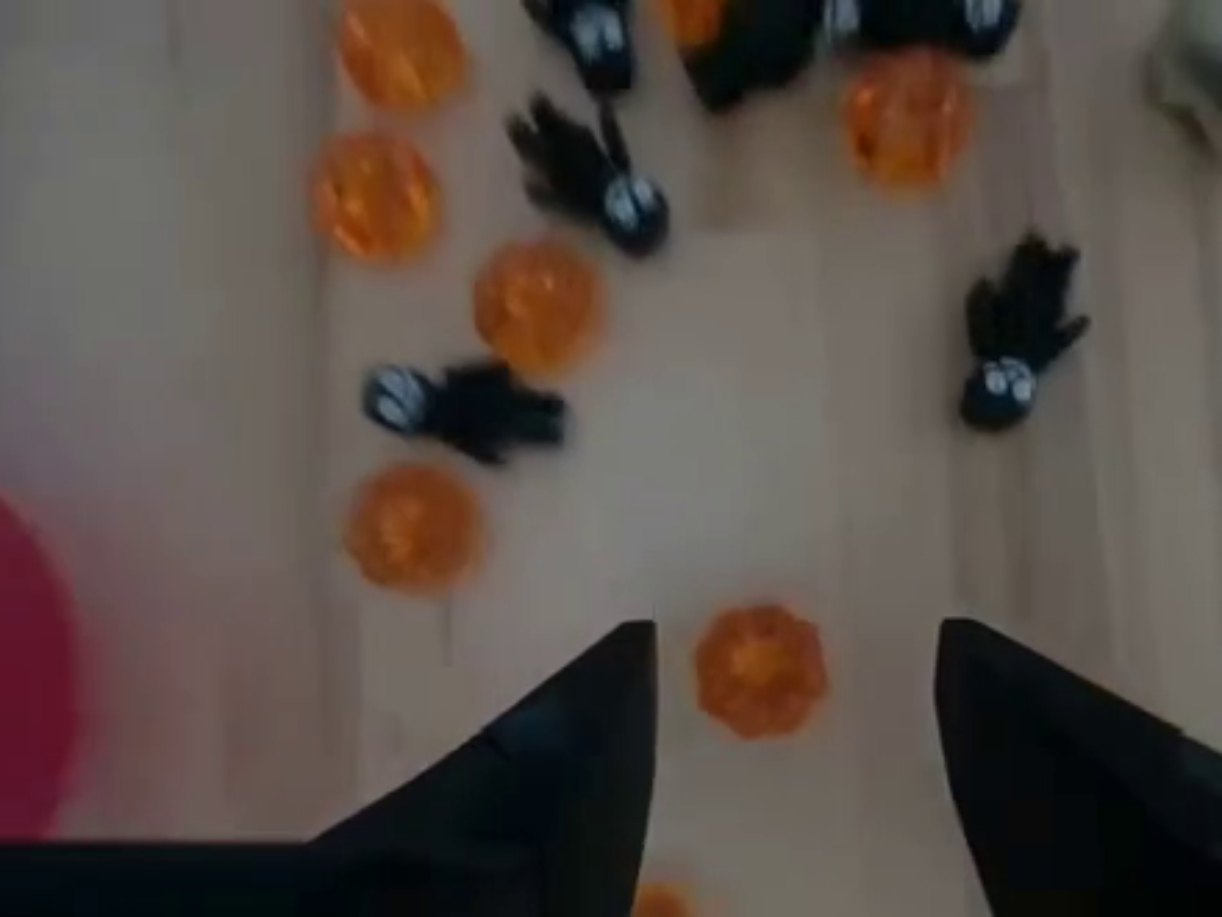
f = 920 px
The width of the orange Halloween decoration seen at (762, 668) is 2.2 cm.
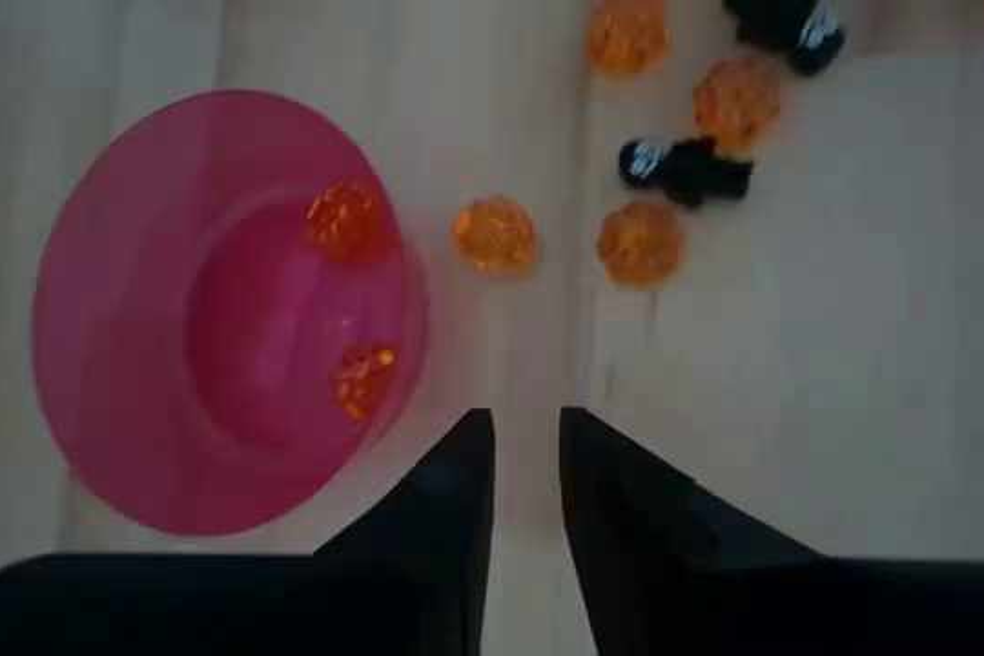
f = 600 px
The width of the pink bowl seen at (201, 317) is 12.9 cm.
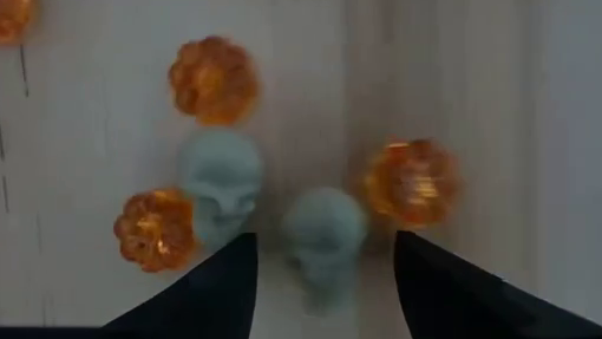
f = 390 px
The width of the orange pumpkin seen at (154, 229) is 2.2 cm.
